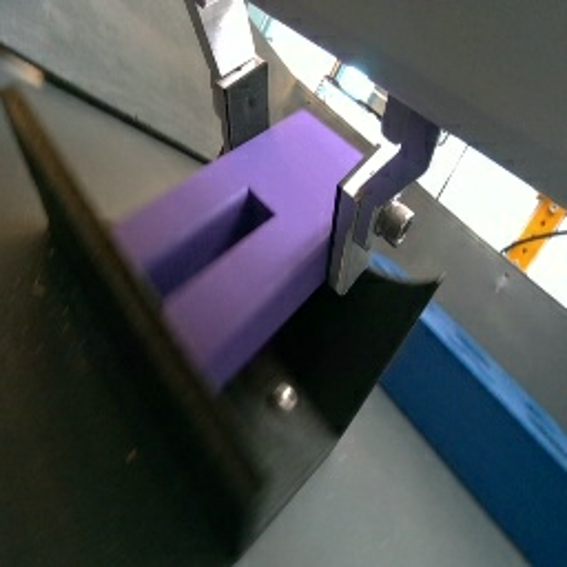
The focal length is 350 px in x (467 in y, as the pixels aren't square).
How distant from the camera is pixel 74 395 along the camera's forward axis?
0.095 metres

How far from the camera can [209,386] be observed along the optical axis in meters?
0.067

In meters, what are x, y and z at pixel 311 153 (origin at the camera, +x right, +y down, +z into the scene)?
(0.014, -0.039, 0.137)

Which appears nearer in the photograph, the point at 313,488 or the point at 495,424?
the point at 313,488

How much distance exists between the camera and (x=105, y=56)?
0.942 feet

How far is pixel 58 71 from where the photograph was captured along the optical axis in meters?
0.252

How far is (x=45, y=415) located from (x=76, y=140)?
0.562ft

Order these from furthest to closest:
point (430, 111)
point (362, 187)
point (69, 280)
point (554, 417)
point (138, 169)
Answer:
point (554, 417), point (138, 169), point (69, 280), point (362, 187), point (430, 111)

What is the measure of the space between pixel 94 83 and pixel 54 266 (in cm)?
20.2

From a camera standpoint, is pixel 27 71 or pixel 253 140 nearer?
pixel 253 140

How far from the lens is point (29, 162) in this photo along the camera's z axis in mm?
101

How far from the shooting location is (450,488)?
0.706ft

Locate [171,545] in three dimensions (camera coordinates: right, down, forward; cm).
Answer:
(-2.6, 4.8, 8.3)

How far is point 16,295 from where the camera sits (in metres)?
0.105

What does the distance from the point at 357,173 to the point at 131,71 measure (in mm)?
287

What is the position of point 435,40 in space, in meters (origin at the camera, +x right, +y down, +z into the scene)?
(0.029, -0.033, 0.063)

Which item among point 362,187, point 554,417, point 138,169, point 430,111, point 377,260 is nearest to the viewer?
point 430,111

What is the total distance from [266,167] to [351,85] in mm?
2687

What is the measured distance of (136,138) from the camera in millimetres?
296

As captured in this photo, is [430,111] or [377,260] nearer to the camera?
[430,111]

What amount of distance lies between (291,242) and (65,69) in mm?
243

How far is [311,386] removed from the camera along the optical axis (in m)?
0.159

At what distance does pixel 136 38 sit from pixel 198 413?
337 millimetres
